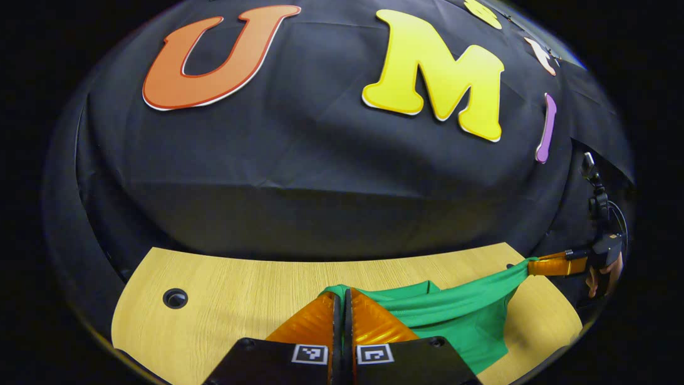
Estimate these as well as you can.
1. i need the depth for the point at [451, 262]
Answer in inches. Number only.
16.0
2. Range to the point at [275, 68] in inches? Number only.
9.8
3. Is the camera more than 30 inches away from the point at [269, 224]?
nope
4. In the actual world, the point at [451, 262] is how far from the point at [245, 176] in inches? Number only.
19.2
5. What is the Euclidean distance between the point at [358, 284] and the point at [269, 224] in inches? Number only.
8.1
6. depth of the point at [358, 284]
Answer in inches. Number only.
13.0
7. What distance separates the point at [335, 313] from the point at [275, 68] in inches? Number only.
14.1
